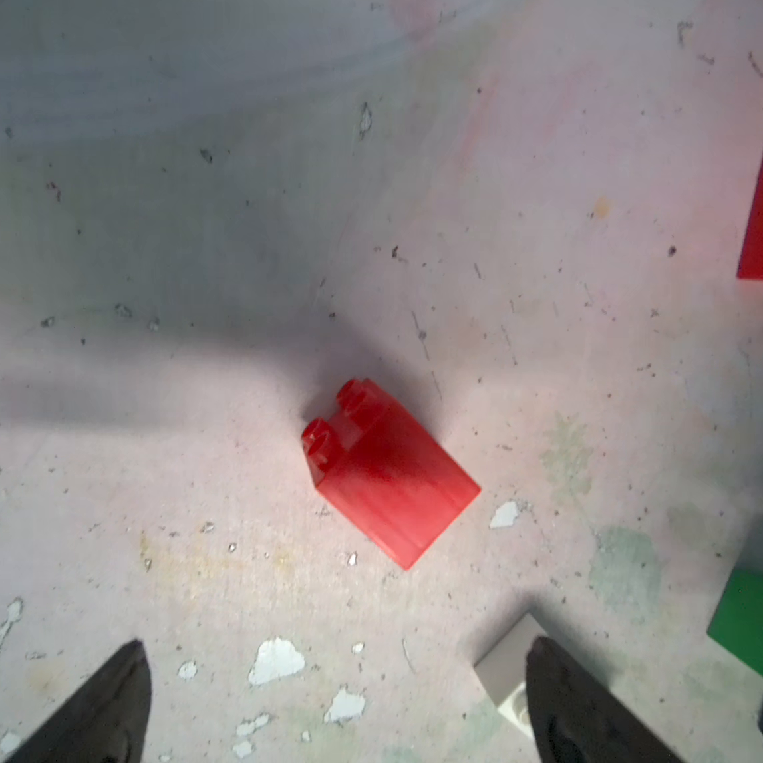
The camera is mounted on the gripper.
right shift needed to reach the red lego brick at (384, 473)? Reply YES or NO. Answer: YES
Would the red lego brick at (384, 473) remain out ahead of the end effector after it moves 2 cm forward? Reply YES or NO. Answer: YES
